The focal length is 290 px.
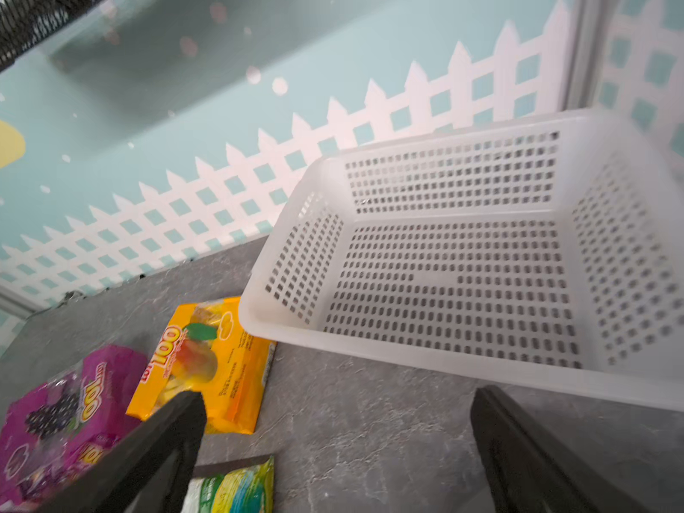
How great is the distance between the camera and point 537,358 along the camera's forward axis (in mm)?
278

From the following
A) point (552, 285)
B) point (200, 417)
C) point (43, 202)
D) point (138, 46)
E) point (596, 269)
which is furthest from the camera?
point (43, 202)

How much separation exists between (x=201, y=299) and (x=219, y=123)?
27.2 cm

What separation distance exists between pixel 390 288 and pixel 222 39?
1.217 feet

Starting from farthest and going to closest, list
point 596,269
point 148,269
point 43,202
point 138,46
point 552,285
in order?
point 148,269 → point 43,202 → point 138,46 → point 552,285 → point 596,269

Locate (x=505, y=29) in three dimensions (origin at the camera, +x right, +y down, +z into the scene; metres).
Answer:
(0.214, -0.278, 0.373)

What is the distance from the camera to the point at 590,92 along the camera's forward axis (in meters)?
0.40

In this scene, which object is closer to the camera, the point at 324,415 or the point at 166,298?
the point at 324,415

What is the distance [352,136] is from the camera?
0.46 m

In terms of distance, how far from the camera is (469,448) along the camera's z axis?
253 millimetres

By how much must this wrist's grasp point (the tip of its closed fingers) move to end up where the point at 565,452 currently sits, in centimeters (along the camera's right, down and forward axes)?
(5.2, -0.7, -2.9)

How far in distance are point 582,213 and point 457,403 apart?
23.4 centimetres

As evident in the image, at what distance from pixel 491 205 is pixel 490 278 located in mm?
101

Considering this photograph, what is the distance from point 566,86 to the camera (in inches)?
16.35

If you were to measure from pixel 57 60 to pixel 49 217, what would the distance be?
11.71 inches

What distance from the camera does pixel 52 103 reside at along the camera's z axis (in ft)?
1.32

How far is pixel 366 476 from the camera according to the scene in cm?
26.6

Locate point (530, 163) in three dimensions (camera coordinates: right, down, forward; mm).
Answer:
(222, -102, 339)

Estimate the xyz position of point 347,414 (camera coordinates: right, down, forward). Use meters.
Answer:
(0.005, 0.153, 0.303)

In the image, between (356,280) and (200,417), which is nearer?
(200,417)

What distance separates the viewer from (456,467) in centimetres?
24.8

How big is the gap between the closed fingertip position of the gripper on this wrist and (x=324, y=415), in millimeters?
241

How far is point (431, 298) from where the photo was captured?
0.34 m

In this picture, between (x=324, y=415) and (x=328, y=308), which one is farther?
(x=328, y=308)

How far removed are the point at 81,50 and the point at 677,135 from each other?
71.7 centimetres

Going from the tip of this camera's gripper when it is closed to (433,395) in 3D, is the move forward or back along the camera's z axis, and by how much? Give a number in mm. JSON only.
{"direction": "forward", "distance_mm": 191}

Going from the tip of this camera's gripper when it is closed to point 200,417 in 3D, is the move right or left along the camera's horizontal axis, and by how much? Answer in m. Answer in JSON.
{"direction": "left", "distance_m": 0.046}
